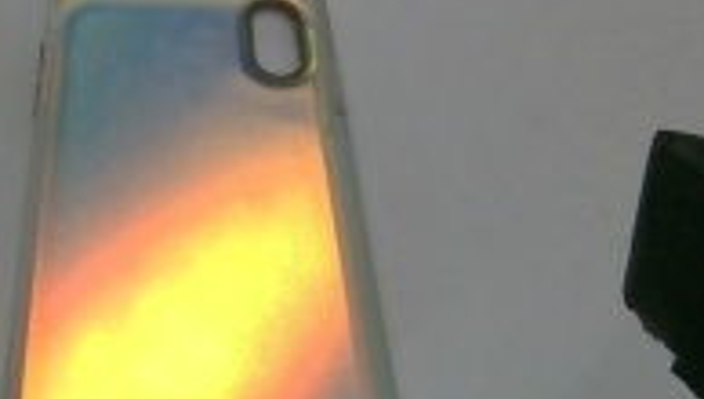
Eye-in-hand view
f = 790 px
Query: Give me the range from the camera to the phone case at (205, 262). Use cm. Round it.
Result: approx. 17cm
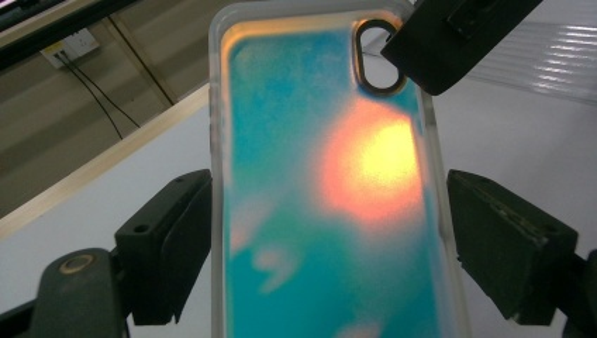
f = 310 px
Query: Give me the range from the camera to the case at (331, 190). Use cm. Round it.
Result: approx. 9cm
